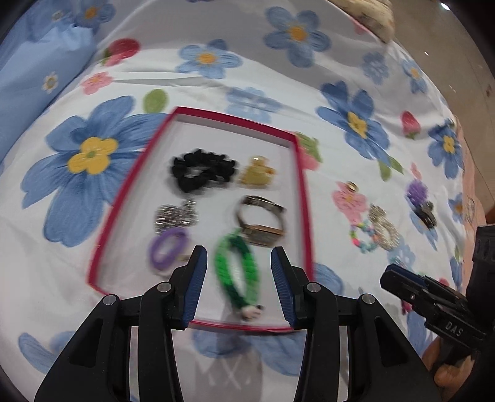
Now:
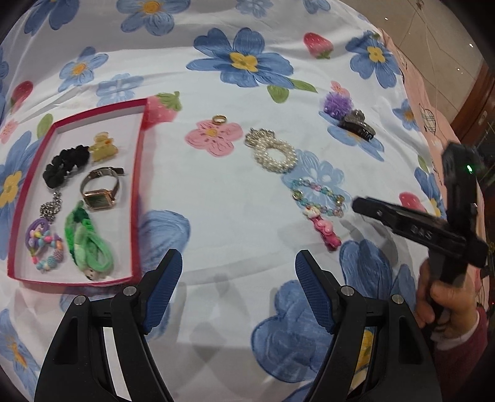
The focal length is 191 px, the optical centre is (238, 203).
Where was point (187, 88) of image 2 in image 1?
[322, 138]
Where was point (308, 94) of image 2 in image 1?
[399, 175]
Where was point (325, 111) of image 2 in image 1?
[408, 196]
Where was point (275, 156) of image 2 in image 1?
[385, 234]
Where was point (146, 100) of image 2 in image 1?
[295, 138]
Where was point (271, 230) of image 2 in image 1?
[380, 294]
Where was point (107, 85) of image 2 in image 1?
[242, 94]
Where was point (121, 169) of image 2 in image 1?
[284, 209]
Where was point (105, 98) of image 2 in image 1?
[237, 107]
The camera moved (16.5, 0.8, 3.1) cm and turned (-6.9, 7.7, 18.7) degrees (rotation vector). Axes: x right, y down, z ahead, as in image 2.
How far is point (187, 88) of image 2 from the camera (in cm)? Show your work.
Match in image 1: (322, 138)
Lens distortion: too large to triangulate
Depth ≈ 31.1 cm
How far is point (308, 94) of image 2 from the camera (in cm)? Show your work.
Match in image 1: (399, 175)
Lens distortion: too large to triangulate
Depth ≈ 37.4 cm
